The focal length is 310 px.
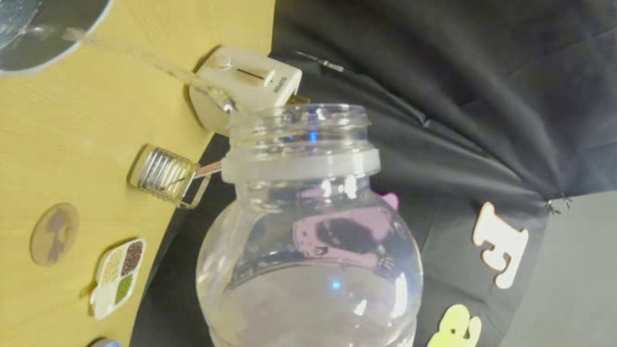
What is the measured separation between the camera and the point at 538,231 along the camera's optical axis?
3.414 feet

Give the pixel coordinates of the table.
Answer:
(1, 153)

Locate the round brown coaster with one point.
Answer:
(53,234)

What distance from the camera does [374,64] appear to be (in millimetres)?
899

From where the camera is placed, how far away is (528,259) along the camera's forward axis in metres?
0.996

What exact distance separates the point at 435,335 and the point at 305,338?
1.055 m

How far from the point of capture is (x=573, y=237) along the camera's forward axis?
3.430 feet

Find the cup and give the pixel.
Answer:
(44, 9)

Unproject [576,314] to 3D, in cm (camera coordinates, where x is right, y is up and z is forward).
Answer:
(138.4, -71.5, 94.7)

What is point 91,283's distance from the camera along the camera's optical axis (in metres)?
0.380

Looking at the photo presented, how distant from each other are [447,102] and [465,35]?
302mm

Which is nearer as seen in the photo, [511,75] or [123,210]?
[123,210]

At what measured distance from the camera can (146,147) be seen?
43.8 centimetres

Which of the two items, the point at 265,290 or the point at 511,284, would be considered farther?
the point at 511,284

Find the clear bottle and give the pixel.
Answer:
[310,285]

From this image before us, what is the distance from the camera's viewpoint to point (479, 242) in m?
0.962

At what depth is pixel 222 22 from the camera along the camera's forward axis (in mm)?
505

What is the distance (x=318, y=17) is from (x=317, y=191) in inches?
35.69

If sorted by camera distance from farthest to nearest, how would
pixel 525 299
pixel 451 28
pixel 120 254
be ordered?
pixel 525 299 → pixel 451 28 → pixel 120 254

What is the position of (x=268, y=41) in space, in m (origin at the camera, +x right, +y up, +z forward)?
(-0.117, 0.448, 0.812)

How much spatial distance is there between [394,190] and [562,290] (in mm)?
1053
